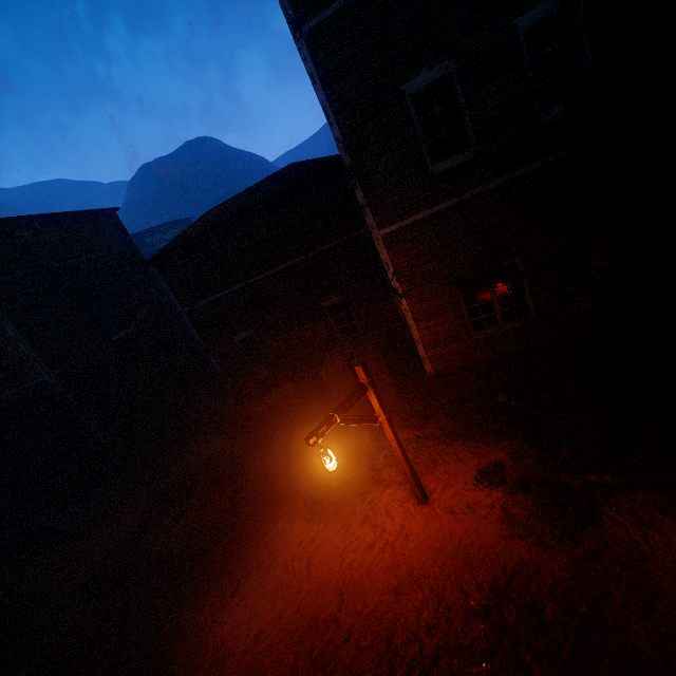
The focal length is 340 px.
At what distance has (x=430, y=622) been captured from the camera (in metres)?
5.05

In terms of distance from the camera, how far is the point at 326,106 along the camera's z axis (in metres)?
6.81

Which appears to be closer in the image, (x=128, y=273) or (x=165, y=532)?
(x=165, y=532)

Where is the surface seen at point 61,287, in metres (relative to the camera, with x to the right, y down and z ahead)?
(-12.28, -2.23, 15.03)

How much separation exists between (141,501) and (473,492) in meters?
11.2

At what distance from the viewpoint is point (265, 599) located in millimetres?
6520

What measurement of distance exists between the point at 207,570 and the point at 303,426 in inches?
192

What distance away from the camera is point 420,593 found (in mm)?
5465

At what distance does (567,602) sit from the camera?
4.59 metres

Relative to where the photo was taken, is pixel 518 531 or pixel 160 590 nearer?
pixel 518 531

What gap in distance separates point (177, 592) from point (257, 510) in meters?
2.28

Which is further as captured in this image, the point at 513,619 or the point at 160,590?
the point at 160,590

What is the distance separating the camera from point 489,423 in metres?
8.11

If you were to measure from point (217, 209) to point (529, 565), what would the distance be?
1348 cm

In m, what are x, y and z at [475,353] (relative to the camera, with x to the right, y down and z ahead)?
(3.42, 0.38, 8.40)

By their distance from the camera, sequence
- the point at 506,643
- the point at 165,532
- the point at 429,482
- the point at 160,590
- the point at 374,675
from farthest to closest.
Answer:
the point at 165,532 → the point at 160,590 → the point at 429,482 → the point at 374,675 → the point at 506,643

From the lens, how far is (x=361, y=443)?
9492 millimetres

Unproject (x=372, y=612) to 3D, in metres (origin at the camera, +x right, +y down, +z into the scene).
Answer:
(0.56, 4.48, 5.53)

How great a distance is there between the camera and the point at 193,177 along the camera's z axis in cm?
7906

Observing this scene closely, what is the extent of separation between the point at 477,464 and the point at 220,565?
20.5 feet

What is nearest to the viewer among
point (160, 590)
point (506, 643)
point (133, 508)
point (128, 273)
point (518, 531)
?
point (506, 643)

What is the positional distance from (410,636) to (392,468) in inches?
133

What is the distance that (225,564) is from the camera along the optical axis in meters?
7.72
